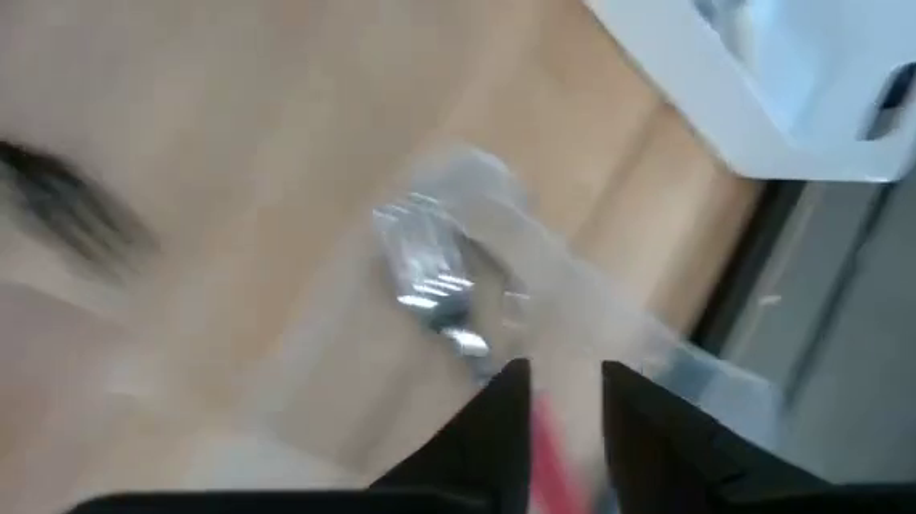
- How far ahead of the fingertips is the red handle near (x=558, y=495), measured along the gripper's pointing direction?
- about 12.0cm
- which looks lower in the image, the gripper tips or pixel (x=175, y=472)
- pixel (x=175, y=472)
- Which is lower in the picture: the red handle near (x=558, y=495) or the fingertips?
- the red handle near (x=558, y=495)
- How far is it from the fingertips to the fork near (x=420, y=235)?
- about 14.7cm
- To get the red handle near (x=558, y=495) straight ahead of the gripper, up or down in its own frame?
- down
